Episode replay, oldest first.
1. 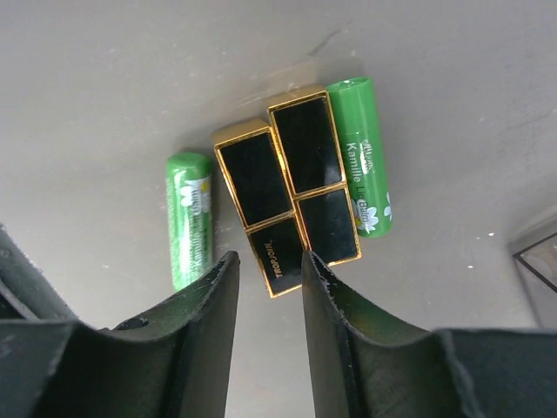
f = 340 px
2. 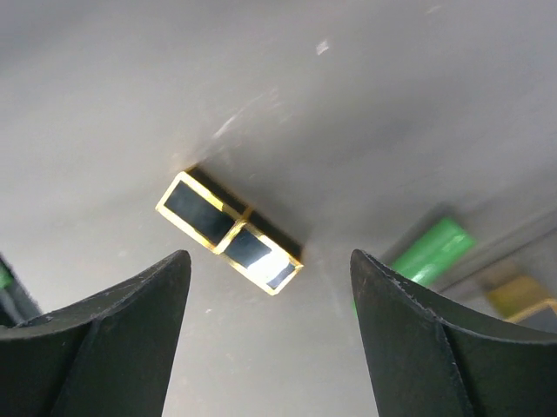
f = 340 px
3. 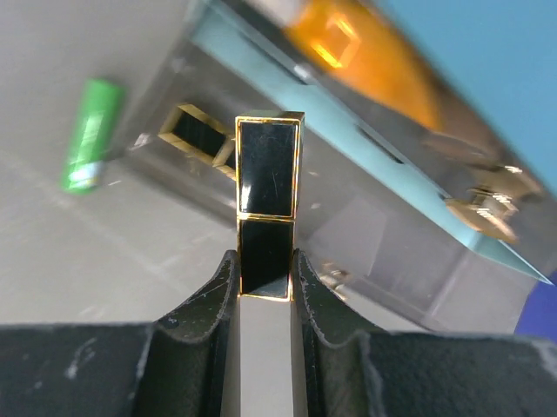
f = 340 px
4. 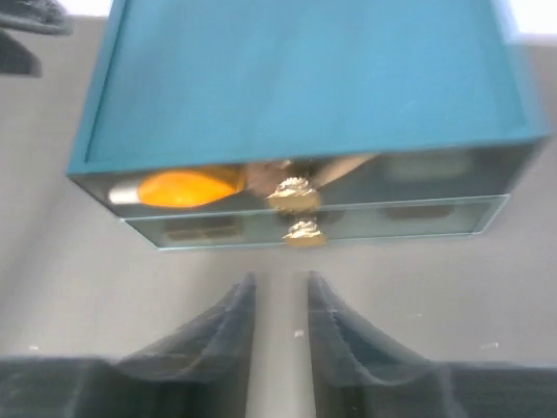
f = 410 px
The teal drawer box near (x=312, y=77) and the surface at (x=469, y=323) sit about 25.5 centimetres from each other.
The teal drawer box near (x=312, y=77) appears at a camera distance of 31.2 centimetres.
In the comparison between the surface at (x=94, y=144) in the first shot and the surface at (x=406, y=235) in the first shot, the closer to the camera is the surface at (x=94, y=144) in the first shot.
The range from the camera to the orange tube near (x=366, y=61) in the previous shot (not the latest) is 14.3 centimetres.
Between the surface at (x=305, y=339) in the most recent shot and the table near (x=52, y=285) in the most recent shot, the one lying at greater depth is the table near (x=52, y=285) in the most recent shot.
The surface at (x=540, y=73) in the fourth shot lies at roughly 46.9 centimetres from the camera.
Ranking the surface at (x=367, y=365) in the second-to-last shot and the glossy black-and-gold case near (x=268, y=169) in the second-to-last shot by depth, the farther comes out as the glossy black-and-gold case near (x=268, y=169) in the second-to-last shot.
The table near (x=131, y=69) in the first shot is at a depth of 13.4 centimetres.
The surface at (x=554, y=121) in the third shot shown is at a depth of 12.9 centimetres.
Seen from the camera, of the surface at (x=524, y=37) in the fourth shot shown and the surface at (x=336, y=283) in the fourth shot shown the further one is the surface at (x=524, y=37) in the fourth shot shown.
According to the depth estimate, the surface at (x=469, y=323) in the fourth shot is 35.9 centimetres from the camera.
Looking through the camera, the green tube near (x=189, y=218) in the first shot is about 14.3 centimetres away.
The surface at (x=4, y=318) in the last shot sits 44.3 centimetres from the camera.
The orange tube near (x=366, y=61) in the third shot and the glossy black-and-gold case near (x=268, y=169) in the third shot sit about 6.7 centimetres from each other.
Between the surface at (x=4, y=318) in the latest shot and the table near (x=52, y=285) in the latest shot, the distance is 6.0 centimetres.
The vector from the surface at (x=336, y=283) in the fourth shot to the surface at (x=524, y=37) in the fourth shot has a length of 39.3 centimetres.
